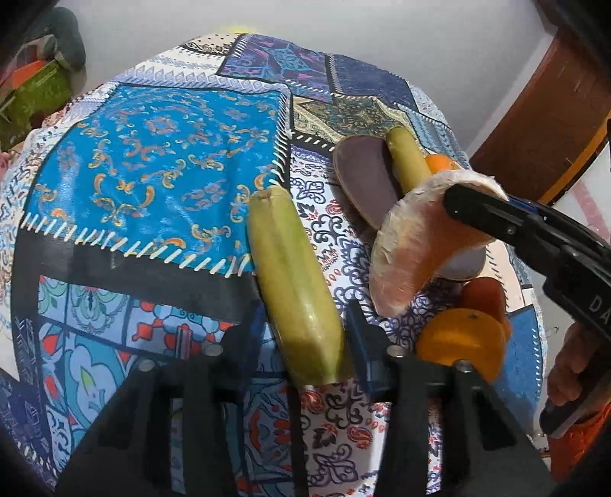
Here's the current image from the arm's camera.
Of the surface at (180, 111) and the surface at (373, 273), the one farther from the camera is the surface at (180, 111).
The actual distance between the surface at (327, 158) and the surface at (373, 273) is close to 14.2 centimetres.
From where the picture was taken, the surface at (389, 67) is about 103.7 centimetres away.
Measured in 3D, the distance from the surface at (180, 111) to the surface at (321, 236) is 19.4 centimetres.
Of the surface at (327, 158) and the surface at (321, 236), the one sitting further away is the surface at (327, 158).
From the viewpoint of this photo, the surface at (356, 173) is 20.4 centimetres away.
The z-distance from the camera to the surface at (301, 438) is 9.5 centimetres.
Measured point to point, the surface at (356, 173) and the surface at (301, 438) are 20.7 centimetres apart.
